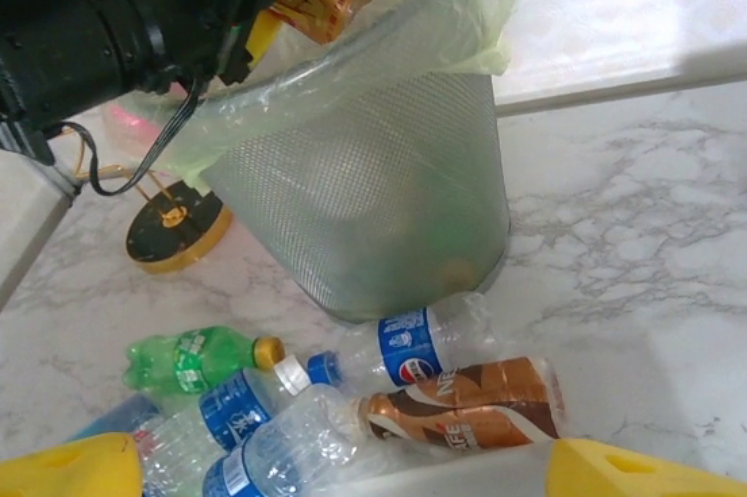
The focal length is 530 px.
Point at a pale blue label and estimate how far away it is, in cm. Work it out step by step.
Location: (408, 350)
Opposite edges: (383, 355), (431, 342)
Size in pixels = √((431 − 383)² + (355 − 342)²) = 50 px
Physical size ≈ 3.9 cm
Depth = focal length × physical size ÷ size in pixels = 530 × 3.9 ÷ 50 = 41.3 cm
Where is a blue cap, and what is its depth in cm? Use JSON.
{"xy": [323, 370], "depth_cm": 44.6}
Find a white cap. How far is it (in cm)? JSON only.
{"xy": [291, 370], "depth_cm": 44.9}
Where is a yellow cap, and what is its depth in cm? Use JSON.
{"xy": [269, 350], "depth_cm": 47.4}
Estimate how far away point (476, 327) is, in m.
0.402
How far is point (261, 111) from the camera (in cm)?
27.2
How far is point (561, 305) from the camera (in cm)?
44.0
